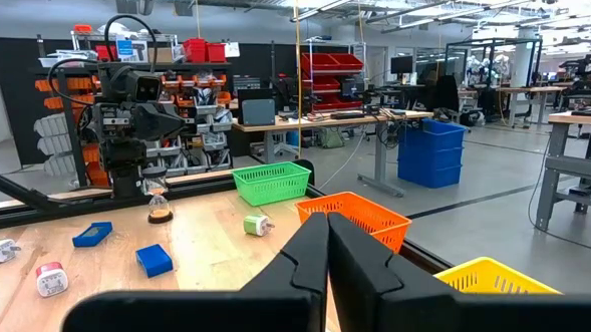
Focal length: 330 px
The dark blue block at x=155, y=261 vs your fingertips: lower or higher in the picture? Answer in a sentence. The dark blue block at x=155, y=261 is lower in the picture.
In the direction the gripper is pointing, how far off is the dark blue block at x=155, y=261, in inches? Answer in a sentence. The along-axis distance from the fingertips to the dark blue block at x=155, y=261 works out to 11.1 in.
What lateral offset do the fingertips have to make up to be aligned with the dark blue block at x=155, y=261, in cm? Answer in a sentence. The side-to-side move that centers the gripper on the dark blue block at x=155, y=261 is 20.6 cm left.
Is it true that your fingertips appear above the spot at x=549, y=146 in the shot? No.
